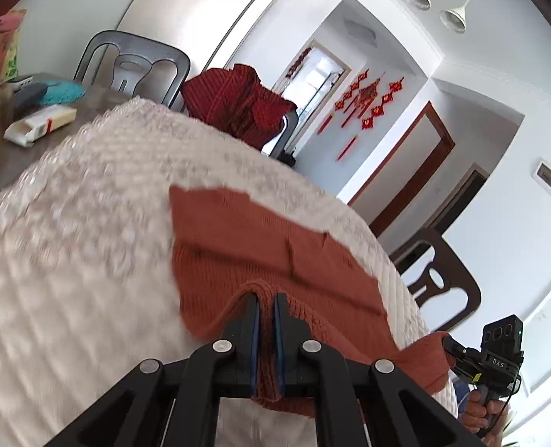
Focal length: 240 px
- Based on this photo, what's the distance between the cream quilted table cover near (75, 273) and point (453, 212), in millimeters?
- Around 3137 mm, point to point.
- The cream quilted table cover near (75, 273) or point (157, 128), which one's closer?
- The cream quilted table cover near (75, 273) is nearer.
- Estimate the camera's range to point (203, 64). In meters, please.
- It's 0.863 m away.
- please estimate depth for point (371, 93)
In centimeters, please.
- Its depth is about 243.3 cm.
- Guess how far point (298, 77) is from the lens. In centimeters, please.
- Roughly 297.9 cm.
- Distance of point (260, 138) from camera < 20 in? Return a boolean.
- False
